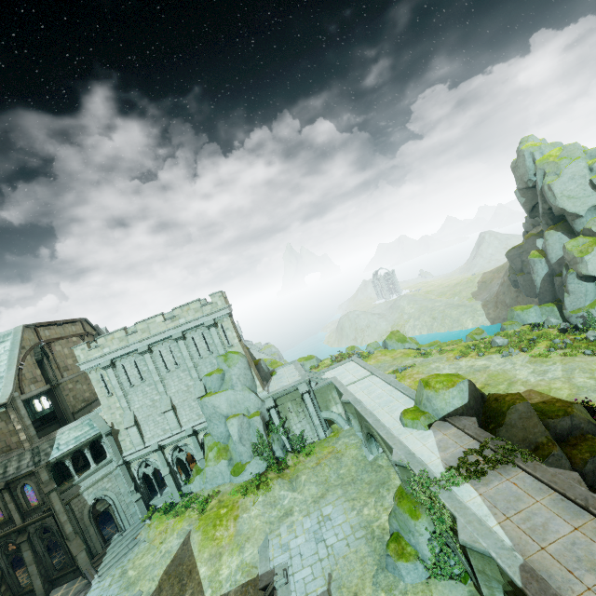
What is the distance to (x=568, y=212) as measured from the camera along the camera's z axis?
33562 mm

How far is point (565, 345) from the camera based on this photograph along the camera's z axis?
2836cm

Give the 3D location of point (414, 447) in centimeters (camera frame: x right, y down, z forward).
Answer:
(624, 799, 1592)

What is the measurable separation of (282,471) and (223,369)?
1032 cm

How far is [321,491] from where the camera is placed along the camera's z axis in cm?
2244

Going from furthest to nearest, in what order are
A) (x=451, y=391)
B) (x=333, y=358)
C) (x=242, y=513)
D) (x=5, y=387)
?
1. (x=333, y=358)
2. (x=5, y=387)
3. (x=242, y=513)
4. (x=451, y=391)

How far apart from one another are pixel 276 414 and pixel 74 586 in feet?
61.8

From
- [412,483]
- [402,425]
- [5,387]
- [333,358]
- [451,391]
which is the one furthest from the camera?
[333,358]

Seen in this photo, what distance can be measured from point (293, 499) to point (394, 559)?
32.8ft

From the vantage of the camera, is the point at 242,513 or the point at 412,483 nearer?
the point at 412,483

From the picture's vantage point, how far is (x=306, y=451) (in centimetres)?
2780

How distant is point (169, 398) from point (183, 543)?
11.0 m

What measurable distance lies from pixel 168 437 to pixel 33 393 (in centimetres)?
1182

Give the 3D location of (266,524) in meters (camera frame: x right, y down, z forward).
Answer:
(-2.20, 16.02, 21.05)

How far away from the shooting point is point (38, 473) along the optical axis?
22625 mm

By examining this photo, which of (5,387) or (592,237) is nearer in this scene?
(5,387)

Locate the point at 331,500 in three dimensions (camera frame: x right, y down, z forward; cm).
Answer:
(235, 1439, 2117)

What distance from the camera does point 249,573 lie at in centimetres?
1833

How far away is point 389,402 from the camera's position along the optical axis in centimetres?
2147

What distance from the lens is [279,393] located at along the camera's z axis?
2848 cm

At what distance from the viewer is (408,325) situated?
74750 millimetres

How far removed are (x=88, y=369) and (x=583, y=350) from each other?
1761 inches

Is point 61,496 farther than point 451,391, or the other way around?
point 61,496
